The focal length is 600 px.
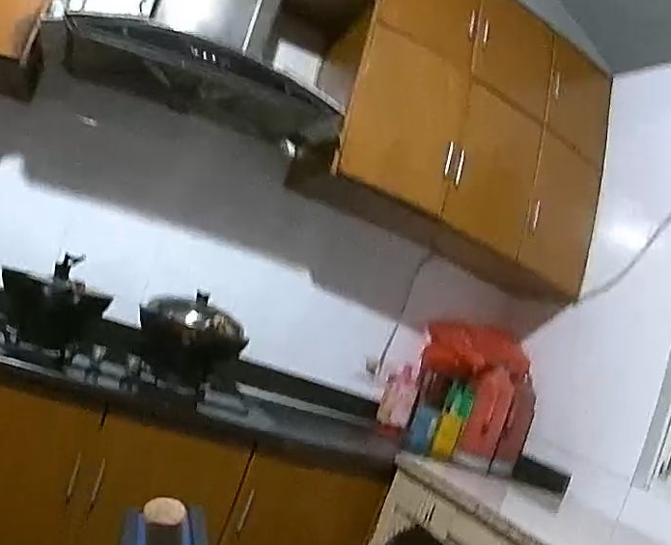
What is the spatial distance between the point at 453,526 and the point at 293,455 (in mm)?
449

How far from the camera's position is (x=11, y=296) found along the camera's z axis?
139.2 centimetres

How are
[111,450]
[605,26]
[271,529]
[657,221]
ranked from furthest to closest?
[605,26] > [657,221] > [271,529] > [111,450]

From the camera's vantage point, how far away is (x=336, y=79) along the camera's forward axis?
6.312 ft

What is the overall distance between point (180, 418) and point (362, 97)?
1.08 meters

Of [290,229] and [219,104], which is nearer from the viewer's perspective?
[219,104]

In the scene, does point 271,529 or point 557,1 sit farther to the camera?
point 557,1

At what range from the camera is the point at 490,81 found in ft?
6.52

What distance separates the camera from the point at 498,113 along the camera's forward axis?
199.7 cm

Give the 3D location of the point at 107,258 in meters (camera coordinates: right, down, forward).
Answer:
(-0.714, -0.058, 1.786)

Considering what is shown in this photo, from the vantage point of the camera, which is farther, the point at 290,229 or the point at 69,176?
the point at 290,229

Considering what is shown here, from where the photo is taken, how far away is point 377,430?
1999mm

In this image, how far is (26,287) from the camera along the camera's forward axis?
1351 mm

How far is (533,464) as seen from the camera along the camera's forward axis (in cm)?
206.5

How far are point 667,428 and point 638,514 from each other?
1.001ft

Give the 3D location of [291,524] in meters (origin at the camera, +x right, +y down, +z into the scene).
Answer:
(-0.097, 0.654, 1.456)

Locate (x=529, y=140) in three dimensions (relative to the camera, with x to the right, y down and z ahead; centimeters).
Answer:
(72.6, -49.3, 206.5)

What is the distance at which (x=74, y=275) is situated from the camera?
173.9 centimetres

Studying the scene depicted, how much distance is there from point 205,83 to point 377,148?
53.5 centimetres

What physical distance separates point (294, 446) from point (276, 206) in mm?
891

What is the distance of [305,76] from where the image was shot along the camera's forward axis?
2091 millimetres

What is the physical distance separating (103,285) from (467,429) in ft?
4.40

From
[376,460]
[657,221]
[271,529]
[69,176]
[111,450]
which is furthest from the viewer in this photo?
[657,221]
